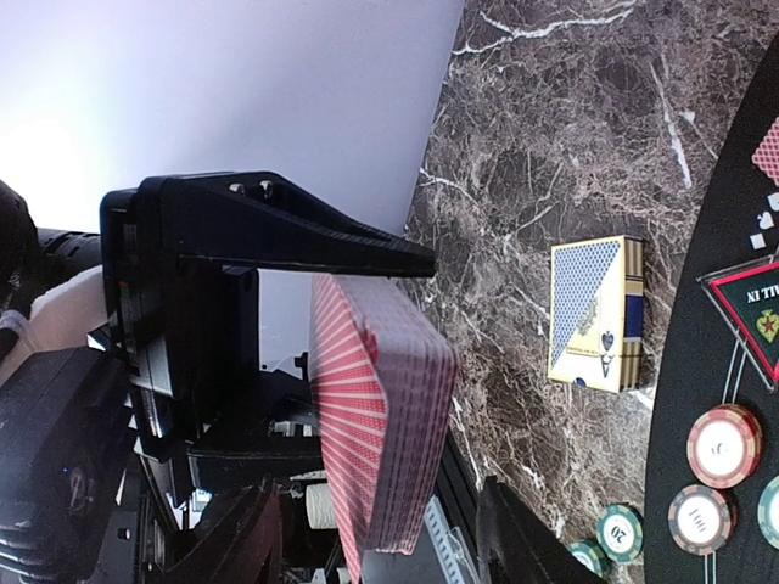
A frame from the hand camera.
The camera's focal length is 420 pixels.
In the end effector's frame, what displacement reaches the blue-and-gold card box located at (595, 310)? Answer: Right 129 millimetres, down 20 millimetres, forward 138 millimetres
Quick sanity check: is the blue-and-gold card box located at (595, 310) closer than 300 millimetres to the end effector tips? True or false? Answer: True
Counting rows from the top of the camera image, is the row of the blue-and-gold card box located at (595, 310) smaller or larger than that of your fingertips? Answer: Smaller
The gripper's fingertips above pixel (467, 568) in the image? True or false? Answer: True
